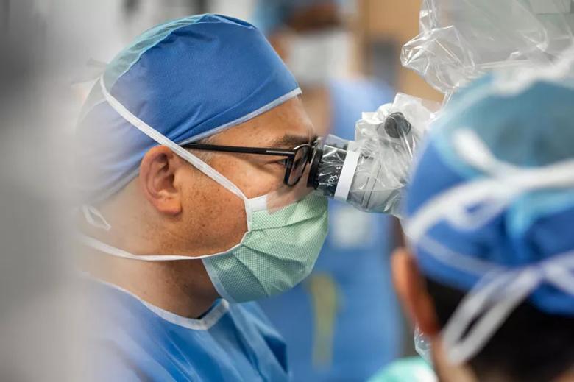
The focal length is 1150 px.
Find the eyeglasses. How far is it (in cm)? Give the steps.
Position in the image: (291, 161)
Edges: (183, 145), (310, 161)
Size in the image = sqrt((310 - 183)^2 + (161 - 145)^2) = 128 px
Real size ≈ 12.1 cm
Depth = focal length * real size / size in the image = 1150 * 12.1 / 128 = 108.7 cm
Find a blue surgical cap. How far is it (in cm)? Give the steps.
Position in the image: (176, 93)
Edges: (77, 155), (265, 40)
Size in the image = sqrt((265 - 77)^2 + (155 - 40)^2) = 220 px
Real size ≈ 20.3 cm
Depth = focal length * real size / size in the image = 1150 * 20.3 / 220 = 106.1 cm
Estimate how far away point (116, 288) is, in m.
1.056
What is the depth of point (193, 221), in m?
1.068
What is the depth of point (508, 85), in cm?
76.7
